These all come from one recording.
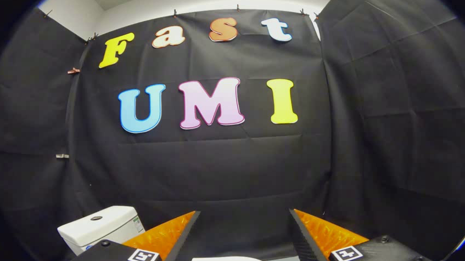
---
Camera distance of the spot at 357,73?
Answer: 73.4 cm
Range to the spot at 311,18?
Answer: 107.2 cm
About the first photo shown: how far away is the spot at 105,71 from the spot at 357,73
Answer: 149.8 cm
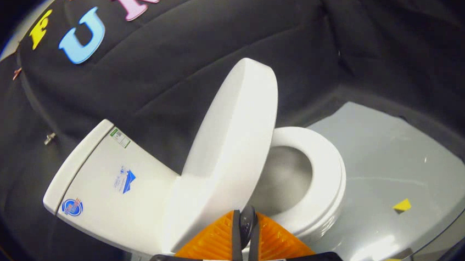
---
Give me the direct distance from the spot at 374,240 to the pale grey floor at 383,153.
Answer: 30.2 cm
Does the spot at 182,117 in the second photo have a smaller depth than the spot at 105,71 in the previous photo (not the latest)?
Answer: Yep
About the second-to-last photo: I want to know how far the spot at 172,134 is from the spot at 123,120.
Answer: 30.5 cm
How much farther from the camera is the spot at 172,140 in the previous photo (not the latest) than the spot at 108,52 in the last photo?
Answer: 28.4 cm
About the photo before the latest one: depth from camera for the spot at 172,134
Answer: 83.4 cm
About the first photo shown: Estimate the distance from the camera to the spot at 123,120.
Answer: 83.5 cm
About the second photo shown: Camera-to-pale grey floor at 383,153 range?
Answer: 39.7 cm
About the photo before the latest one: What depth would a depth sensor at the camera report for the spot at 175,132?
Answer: 83.7 cm
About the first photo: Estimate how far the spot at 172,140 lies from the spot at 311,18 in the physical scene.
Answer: 143.4 cm
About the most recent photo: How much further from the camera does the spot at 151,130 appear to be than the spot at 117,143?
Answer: 39.7 cm
